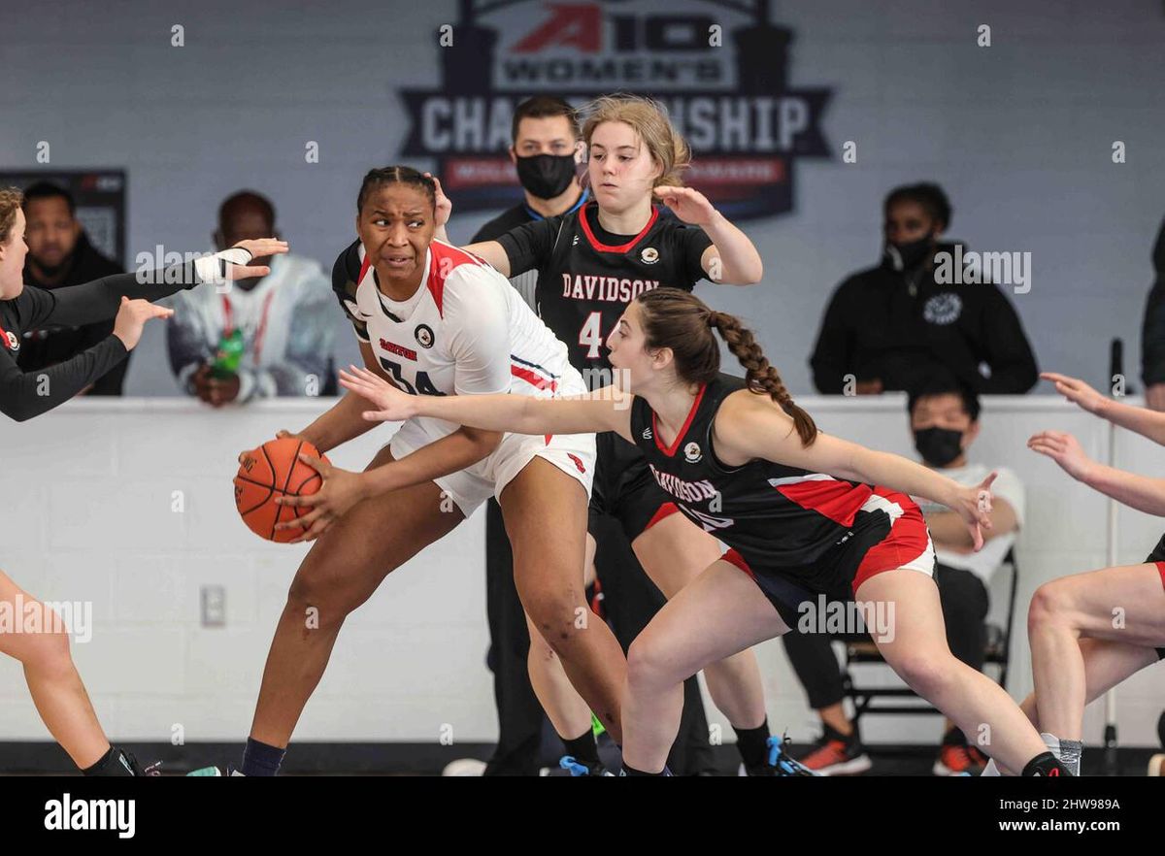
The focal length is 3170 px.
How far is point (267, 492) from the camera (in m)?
8.102
